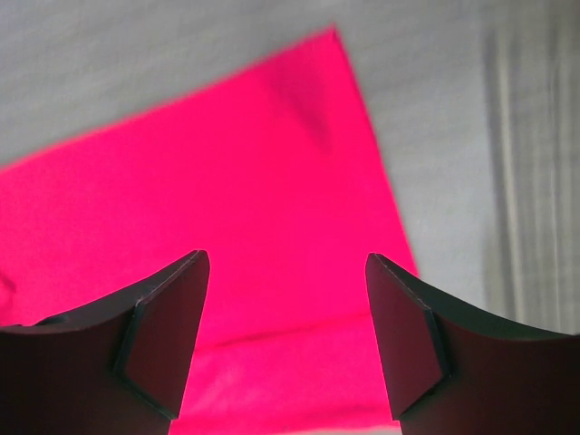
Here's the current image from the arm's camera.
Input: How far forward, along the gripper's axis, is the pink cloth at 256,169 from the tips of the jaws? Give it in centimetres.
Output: 11.3 centimetres
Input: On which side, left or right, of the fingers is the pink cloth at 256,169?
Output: left
